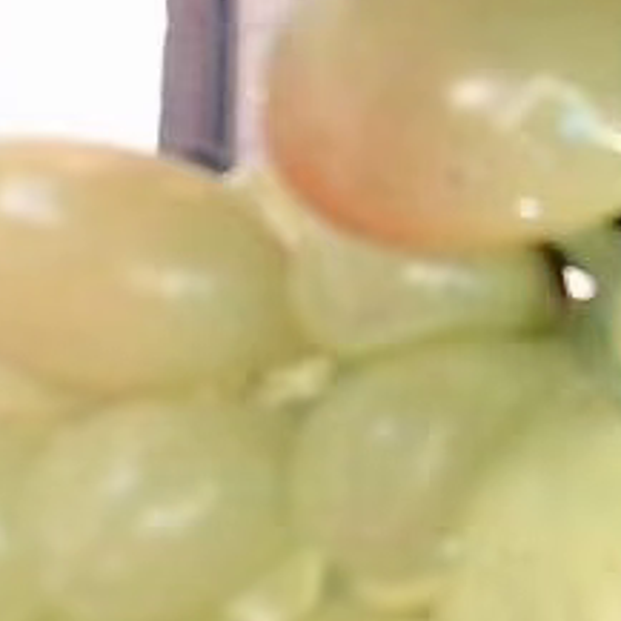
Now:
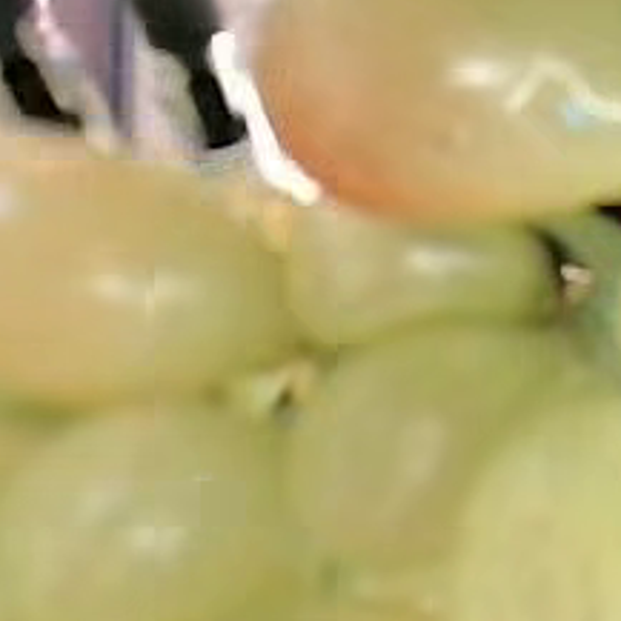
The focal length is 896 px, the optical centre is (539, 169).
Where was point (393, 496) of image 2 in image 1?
moved
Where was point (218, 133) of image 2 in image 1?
hidden
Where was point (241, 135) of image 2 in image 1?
hidden
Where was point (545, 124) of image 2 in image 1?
moved
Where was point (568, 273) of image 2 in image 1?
moved
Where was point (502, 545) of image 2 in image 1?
moved
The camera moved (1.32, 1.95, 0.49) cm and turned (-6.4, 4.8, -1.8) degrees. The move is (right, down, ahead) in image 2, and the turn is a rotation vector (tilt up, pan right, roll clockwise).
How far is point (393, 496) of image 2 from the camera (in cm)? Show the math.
Same point in image 1: it moved, so can't triangulate
Estimated depth ≈ 8.2 cm
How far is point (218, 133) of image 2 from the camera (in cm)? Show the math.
Same point in image 1: hidden, so can't triangulate
Estimated depth ≈ 16.3 cm
